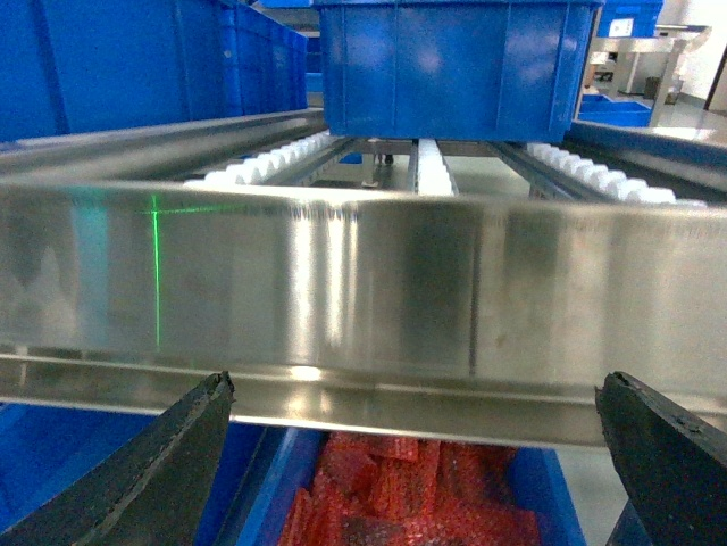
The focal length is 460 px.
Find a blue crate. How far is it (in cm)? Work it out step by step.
Position in the image: (456, 67)
Edges: (323, 71), (583, 71)
Apparent size = 583 - 323 = 260 px
True size ~ 33.9 cm
Distance = focal length * true size / apparent size = 460 * 33.9 / 260 = 60.0 cm
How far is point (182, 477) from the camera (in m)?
0.079
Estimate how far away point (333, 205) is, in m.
0.168
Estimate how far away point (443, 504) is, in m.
0.605
